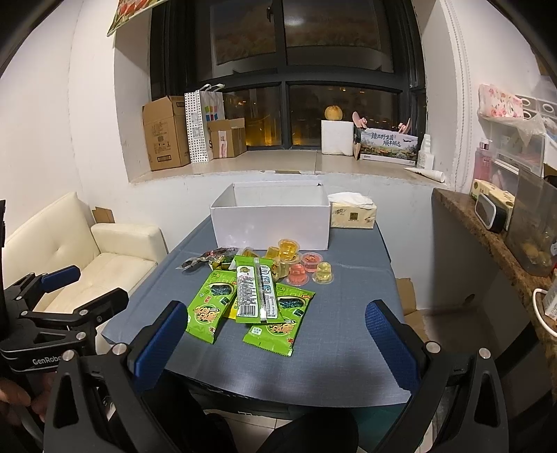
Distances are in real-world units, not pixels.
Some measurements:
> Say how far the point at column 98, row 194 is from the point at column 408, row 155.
1774 mm
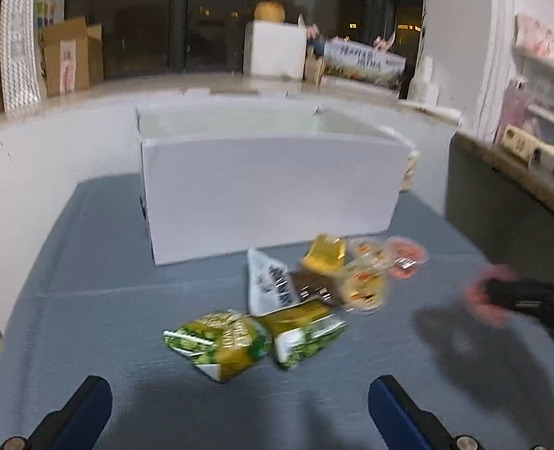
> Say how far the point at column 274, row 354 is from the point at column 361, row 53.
932 mm
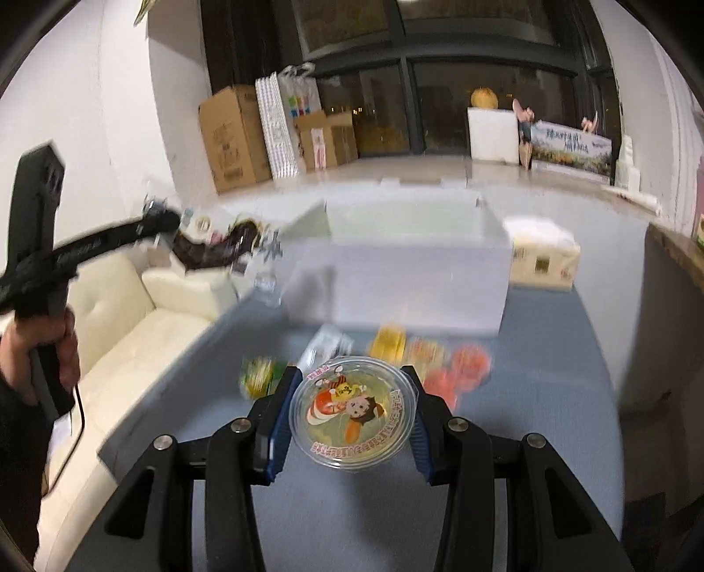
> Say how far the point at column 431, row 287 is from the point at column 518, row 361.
133 mm
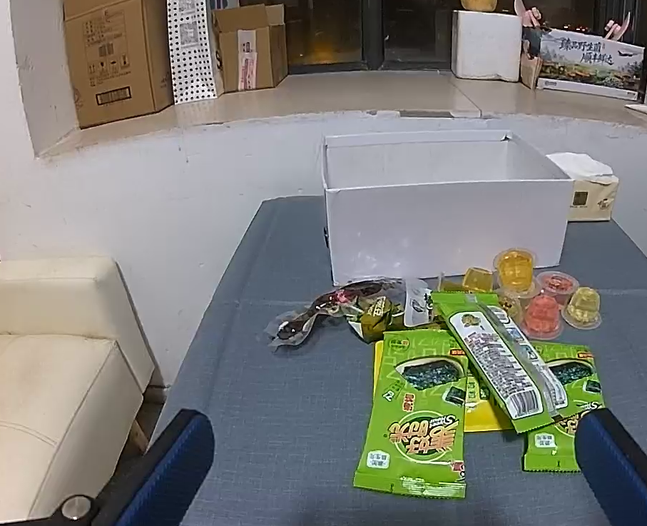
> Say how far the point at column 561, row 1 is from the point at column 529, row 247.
1020 mm
